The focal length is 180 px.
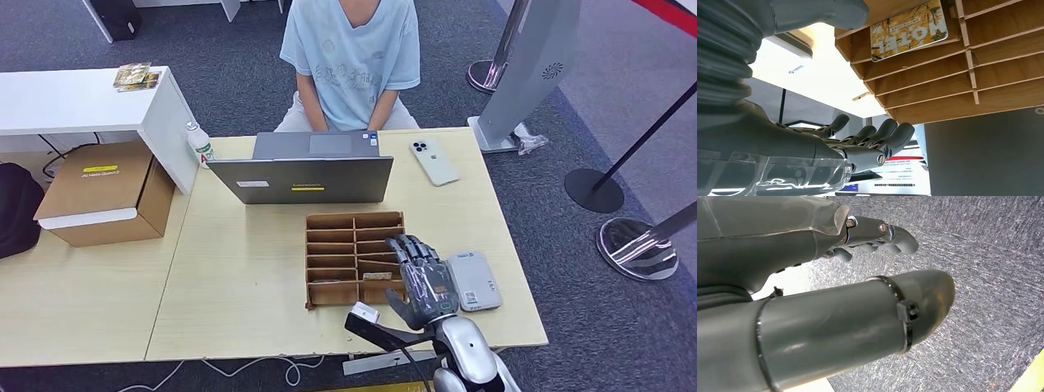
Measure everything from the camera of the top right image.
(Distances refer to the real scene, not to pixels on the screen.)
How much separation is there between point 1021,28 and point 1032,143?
13.4 cm

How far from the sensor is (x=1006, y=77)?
0.167 meters

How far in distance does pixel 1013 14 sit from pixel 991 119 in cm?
13.1

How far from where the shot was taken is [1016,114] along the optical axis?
0.682 ft

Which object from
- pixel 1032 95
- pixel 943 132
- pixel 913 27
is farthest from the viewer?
pixel 943 132

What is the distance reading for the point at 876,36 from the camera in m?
0.138

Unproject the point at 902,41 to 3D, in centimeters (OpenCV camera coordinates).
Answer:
(2.3, -4.2, 12.5)

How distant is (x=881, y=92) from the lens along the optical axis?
0.203m

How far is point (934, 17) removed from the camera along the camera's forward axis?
11.9cm

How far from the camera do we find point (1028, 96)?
6.92 inches

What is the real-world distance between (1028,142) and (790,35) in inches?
13.04

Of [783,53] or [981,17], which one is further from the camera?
[783,53]

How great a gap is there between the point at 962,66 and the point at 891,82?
7.4 cm

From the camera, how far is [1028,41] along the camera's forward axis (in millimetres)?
147

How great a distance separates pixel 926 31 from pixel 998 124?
0.563 ft

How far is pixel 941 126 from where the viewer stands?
25.1cm

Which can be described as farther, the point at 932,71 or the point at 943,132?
the point at 943,132

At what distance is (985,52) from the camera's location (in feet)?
0.520

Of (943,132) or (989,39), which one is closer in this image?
(989,39)

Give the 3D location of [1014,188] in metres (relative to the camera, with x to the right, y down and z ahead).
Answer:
(0.154, 0.094, 0.185)

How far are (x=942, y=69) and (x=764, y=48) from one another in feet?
0.771

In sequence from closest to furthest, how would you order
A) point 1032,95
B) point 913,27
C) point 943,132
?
point 913,27 → point 1032,95 → point 943,132

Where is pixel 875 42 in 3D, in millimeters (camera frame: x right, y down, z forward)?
(5, -45, 137)
